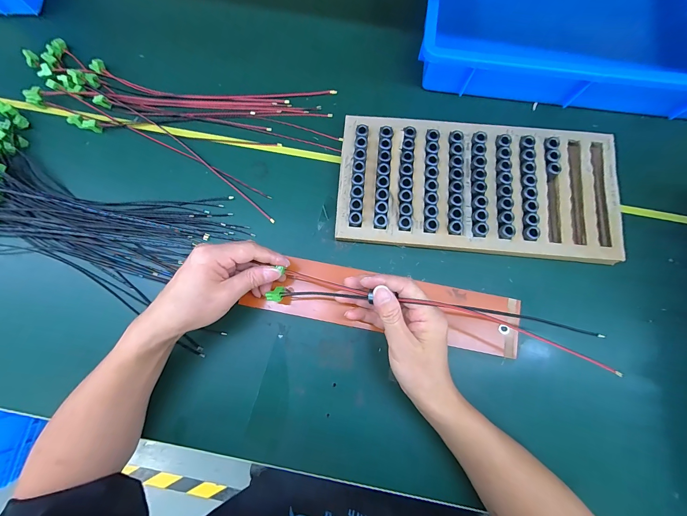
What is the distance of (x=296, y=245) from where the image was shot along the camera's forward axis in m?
0.411

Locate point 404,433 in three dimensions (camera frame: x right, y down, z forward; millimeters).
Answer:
(71, 204, 354)

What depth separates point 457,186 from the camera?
1.271 feet

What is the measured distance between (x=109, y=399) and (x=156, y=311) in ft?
0.313

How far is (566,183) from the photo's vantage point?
390 mm

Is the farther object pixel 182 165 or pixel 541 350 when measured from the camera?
pixel 182 165

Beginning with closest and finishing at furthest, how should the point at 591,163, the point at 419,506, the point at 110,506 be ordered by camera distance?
1. the point at 110,506
2. the point at 419,506
3. the point at 591,163

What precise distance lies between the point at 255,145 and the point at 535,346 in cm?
45.8

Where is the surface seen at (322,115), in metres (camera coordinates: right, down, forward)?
(-0.031, -0.208, 0.446)

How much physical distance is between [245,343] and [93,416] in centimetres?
15.4

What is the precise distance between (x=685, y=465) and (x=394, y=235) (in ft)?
1.385

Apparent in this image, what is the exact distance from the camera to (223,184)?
1.390ft

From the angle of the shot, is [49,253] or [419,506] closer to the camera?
[419,506]

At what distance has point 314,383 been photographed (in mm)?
374

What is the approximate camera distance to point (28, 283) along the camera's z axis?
0.419 meters

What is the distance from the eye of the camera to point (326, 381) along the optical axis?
375mm

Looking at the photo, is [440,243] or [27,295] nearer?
[440,243]

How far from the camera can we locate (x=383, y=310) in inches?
11.79

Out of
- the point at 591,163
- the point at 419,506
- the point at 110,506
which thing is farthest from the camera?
the point at 591,163

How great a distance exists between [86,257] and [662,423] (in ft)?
2.438

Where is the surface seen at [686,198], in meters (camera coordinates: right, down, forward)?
(0.472, -0.081, 0.419)

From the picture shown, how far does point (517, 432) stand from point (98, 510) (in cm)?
43.8

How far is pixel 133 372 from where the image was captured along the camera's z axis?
0.304m
